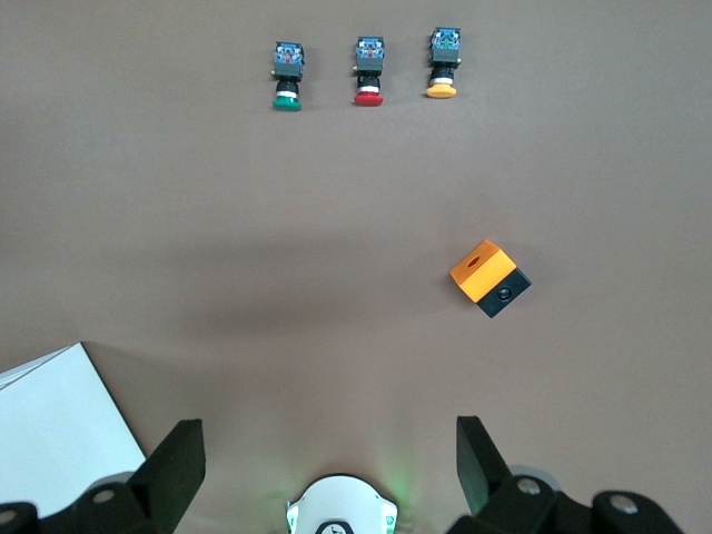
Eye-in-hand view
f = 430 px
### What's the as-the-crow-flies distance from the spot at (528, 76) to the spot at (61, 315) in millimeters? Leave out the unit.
773

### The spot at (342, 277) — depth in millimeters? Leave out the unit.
643

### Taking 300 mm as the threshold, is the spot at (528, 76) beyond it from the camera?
yep

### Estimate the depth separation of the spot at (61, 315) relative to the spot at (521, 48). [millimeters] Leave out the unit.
111

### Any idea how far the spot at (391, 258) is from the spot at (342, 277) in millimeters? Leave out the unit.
78

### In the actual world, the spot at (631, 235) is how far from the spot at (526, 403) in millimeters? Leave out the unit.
299

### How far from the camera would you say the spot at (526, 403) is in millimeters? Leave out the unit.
685

